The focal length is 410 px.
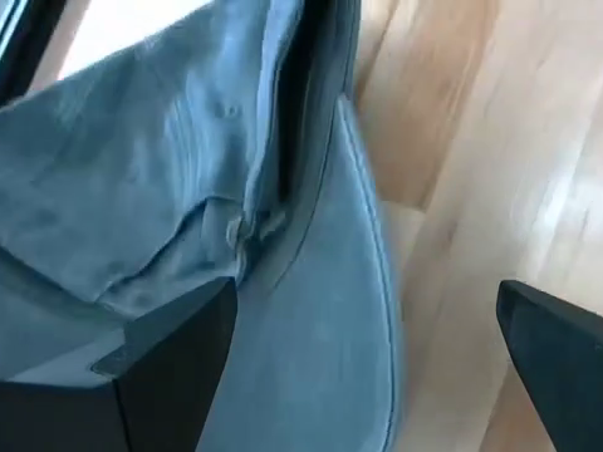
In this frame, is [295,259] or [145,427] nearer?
[145,427]

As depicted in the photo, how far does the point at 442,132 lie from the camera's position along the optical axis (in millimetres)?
151

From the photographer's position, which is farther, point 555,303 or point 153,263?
point 153,263

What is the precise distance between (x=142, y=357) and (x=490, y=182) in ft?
0.41

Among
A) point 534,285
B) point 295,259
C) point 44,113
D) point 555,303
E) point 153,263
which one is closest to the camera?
point 555,303

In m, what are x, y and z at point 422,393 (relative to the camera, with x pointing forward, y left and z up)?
(0.135, -0.042, -0.057)

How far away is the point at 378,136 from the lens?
0.16 metres

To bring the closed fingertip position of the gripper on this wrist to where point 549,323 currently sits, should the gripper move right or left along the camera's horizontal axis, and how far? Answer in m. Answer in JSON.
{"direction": "right", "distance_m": 0.032}

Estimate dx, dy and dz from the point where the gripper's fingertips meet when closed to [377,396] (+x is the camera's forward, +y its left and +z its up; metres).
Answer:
(0.025, -0.005, -0.037)

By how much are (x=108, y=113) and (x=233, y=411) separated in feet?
0.49

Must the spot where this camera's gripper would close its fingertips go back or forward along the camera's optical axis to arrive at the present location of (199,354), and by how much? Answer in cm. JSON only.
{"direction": "back", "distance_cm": 2.3}

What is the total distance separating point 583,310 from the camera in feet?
0.27

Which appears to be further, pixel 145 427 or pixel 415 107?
pixel 415 107

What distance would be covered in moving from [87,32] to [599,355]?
0.30 m

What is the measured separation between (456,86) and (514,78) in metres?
0.02

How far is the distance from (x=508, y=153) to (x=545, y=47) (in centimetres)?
4.3

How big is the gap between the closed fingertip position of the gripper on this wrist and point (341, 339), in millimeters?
40

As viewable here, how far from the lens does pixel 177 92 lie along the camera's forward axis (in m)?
0.20

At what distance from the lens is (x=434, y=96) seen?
0.15 meters

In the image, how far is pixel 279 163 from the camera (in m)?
0.16

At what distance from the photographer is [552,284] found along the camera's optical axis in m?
0.12

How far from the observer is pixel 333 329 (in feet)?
0.47

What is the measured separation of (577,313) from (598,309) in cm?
5.1

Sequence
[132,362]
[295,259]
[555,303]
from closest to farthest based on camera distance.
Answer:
1. [132,362]
2. [555,303]
3. [295,259]

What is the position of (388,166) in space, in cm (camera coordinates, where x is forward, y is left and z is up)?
(15.8, -3.5, 2.3)

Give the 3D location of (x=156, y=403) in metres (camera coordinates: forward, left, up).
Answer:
(0.069, 0.024, -0.030)

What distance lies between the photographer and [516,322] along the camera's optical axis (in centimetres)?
9.3
